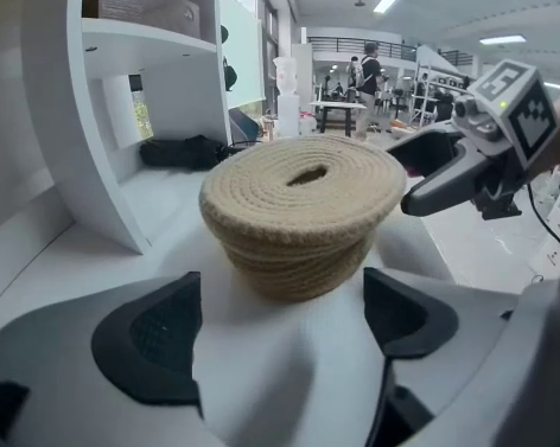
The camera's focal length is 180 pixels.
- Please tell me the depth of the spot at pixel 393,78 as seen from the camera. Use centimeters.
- 314.5cm
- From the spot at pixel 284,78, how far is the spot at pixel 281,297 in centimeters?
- 262.3cm
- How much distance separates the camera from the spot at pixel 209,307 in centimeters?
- 15.8cm
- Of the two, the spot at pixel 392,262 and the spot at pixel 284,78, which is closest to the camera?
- the spot at pixel 392,262
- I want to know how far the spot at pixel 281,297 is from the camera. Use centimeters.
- 15.9cm
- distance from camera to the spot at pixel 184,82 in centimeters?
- 27.7cm
